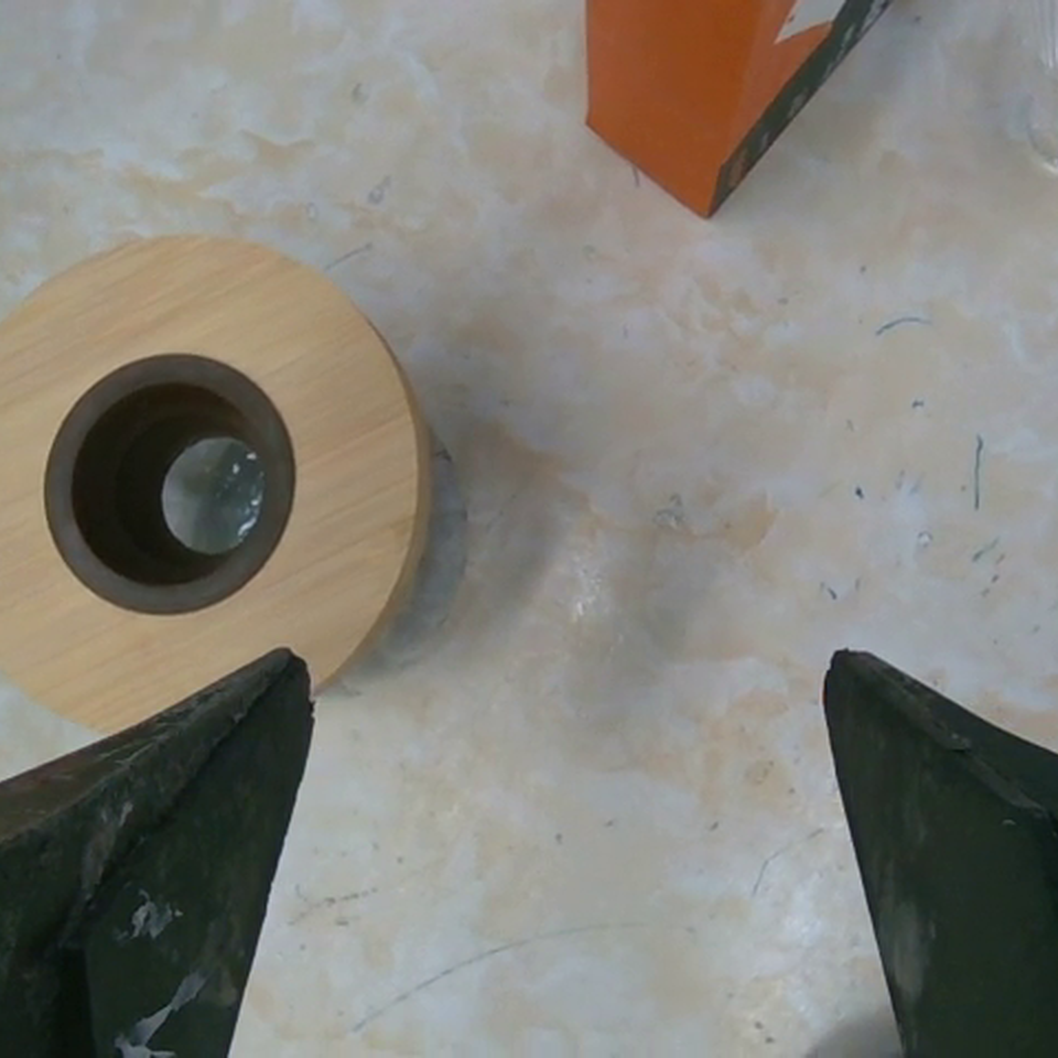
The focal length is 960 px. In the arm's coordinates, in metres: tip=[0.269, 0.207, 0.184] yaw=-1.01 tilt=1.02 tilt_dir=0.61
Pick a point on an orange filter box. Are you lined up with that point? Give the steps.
Orange filter box: pixel (710, 67)
Going straight down, the gripper lands at: (620, 672)
Gap right in the image ≈ 0.027 m
Gap up in the image ≈ 0.148 m
Image right, in the arm's axes = (cos(yaw), sin(yaw)) = (cos(-1.01), sin(-1.01)) = (0.532, -0.847)
Image up, in the arm's axes = (-sin(yaw), cos(yaw)) = (0.847, 0.532)
Move = gap right * image right + gap up * image up = 0.027 * (0.532, -0.847) + 0.148 * (0.847, 0.532) = (0.140, 0.056) m
New position = tip + move = (0.269, 0.207) + (0.140, 0.056) = (0.409, 0.263) m
Length of the move = sqrt(0.140^2 + 0.056^2) = 0.151 m
Lined up (within 0.02 m)? 0.151 >= 0.02, so no
